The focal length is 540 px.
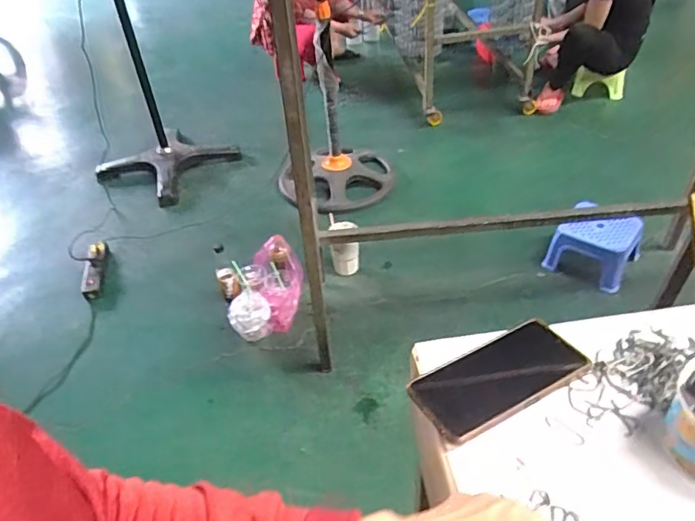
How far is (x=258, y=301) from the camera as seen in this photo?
1.602m

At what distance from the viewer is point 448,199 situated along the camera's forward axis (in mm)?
2287

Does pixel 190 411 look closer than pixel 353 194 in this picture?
Yes

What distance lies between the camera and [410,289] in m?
1.773

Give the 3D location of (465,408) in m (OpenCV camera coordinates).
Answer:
(0.107, 0.134, 0.489)

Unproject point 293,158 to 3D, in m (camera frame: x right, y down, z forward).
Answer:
(-0.106, -0.202, 1.067)

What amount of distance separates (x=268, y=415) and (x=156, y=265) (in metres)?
0.761

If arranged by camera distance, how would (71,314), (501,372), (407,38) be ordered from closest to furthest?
1. (501,372)
2. (71,314)
3. (407,38)

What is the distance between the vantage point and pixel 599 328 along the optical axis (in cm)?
55.8

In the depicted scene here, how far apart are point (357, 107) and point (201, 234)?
116.2 centimetres

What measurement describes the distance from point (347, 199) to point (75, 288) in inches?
40.98

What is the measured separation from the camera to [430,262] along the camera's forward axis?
186.0cm

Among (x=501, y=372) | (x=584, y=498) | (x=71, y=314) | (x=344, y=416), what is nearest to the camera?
(x=584, y=498)

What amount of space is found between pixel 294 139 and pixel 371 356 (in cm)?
75.3

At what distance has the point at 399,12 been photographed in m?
2.626

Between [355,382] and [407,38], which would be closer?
[355,382]

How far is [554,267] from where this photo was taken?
1.760 meters

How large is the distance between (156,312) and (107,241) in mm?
385

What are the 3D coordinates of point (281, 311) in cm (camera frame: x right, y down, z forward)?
(-20.3, 15.8, 165.8)

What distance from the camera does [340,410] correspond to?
145.9 centimetres

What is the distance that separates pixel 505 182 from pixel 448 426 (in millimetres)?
1948

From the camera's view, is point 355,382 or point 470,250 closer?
point 355,382

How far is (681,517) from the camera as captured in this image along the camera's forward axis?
418 mm
